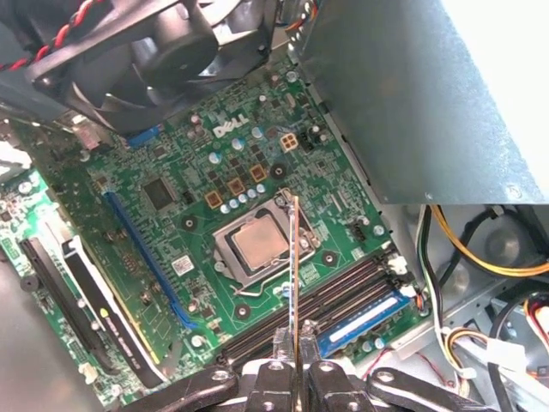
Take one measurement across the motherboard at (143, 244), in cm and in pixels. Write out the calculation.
Actual span ≈ 25.2 cm
Opposite edges: (21, 276), (364, 188)
Span in the image = √((364 − 21)² + (276 − 188)²) = 354 px
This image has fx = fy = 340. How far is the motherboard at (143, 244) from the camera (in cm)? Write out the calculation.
Depth = focal length × actual span / span in the image = 340 × 25.2 / 354 = 24.2 cm
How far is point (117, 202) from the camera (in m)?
0.235
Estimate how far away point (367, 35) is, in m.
0.164
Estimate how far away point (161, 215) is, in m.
0.244
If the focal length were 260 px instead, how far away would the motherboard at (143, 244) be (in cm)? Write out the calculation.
Depth = focal length × actual span / span in the image = 260 × 25.2 / 354 = 18.5 cm
